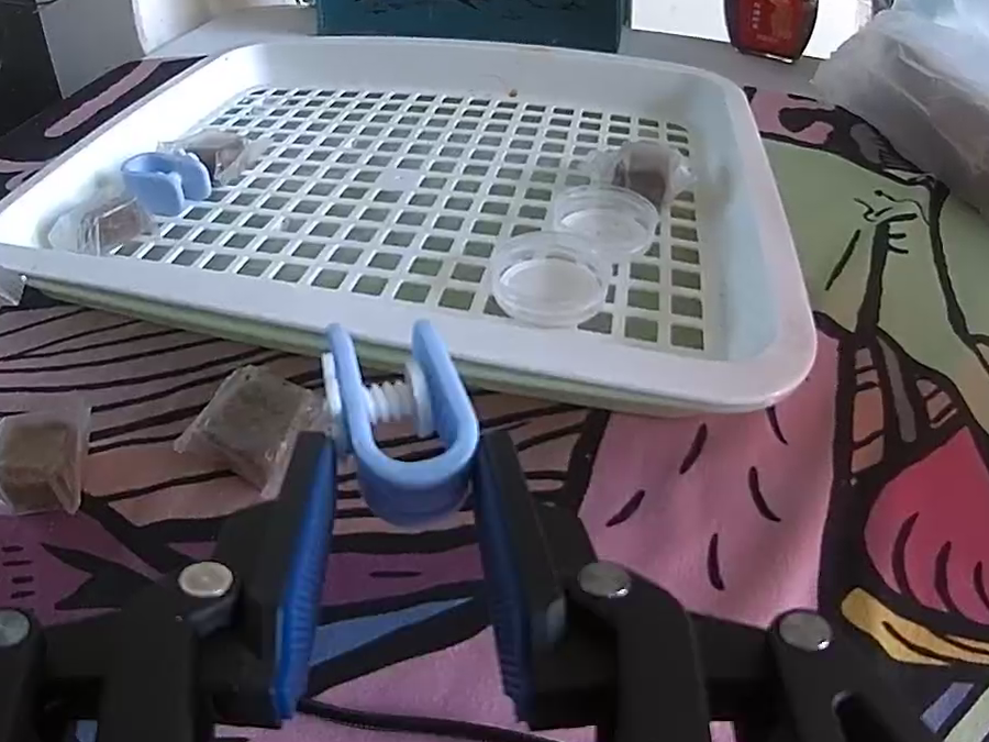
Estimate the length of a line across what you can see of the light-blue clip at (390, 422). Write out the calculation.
Physical size ≈ 2.6 cm
Endpoints: (331, 430), (474, 413)
Size in pixels = √((474 − 331)² + (430 − 413)²) = 144 px
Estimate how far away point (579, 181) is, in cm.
29.1
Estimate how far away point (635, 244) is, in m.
0.239
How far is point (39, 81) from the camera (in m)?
0.557
